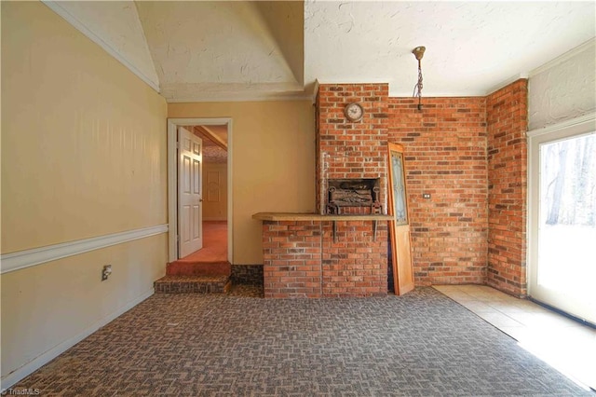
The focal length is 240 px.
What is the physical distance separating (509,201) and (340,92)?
2.62 m

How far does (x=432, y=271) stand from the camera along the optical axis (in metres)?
3.38

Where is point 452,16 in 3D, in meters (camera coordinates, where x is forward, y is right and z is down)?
(2.08, 1.36, -1.61)

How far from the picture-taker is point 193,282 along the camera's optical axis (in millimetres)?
3113

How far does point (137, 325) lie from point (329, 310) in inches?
77.2

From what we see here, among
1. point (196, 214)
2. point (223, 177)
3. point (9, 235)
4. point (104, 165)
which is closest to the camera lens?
point (9, 235)

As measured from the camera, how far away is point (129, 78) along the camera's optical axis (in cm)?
275

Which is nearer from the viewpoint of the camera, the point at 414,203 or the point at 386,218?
the point at 386,218

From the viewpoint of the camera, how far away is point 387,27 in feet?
7.16

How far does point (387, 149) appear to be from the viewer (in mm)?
3111

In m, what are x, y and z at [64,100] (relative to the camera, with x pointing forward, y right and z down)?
(1.96, -1.94, -0.82)

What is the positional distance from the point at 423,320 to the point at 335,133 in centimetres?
233

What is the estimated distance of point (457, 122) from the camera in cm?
340

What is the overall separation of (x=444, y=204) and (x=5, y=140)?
4.48 meters

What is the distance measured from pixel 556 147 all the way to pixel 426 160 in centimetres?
128

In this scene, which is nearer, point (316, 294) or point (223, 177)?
point (316, 294)

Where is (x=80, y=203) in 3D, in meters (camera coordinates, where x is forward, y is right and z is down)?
(2.10, -1.94, 0.05)

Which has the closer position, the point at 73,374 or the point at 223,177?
the point at 73,374

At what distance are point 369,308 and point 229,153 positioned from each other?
109 inches

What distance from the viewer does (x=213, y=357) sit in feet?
6.07

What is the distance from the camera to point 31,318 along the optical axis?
170cm

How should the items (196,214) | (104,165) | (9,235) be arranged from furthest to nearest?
(196,214)
(104,165)
(9,235)

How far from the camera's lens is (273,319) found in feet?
8.00
